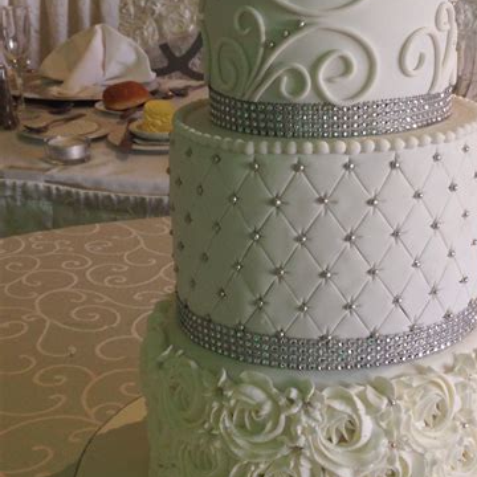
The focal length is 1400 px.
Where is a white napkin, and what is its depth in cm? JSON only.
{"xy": [96, 61], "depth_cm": 217.9}
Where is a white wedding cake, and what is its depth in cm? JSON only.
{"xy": [327, 253], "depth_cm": 110.6}
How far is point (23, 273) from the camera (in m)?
1.584
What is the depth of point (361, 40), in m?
1.093
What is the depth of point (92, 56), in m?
2.176
